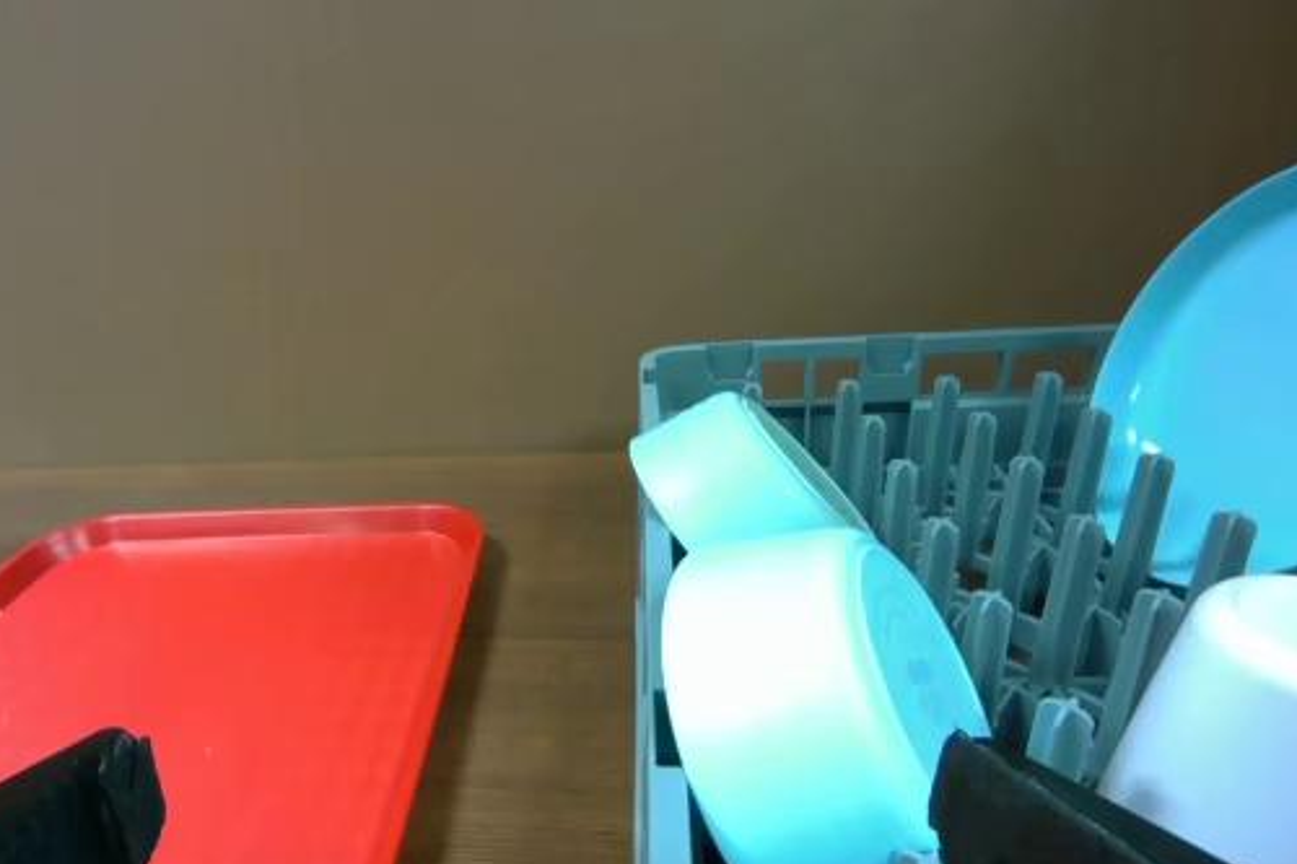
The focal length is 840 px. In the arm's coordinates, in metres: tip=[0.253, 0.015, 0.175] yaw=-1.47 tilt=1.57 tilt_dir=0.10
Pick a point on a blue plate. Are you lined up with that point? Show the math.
Blue plate: at (1243, 364)
Going straight down, the gripper lands: below the picture
Error right in the picture ≈ 0.316 m
Error up in the picture ≈ 0.299 m
Picture right, in the arm's axes = (cos(yaw), sin(yaw)) = (cos(-1.47), sin(-1.47)) = (0.101, -0.995)
Picture up, in the arm's axes = (-sin(yaw), cos(yaw)) = (0.995, 0.101)
Move = error right · picture right + error up · picture up = 0.316 · (0.101, -0.995) + 0.299 · (0.995, 0.101) = (0.329, -0.284) m
Goal = tip + move = (0.253, 0.015) + (0.329, -0.284) = (0.582, -0.269) m
Length of the move = √(0.329² + (-0.284)²) = 0.435 m
Lined up (within 0.02 m)? 0.435 ≥ 0.02, so no
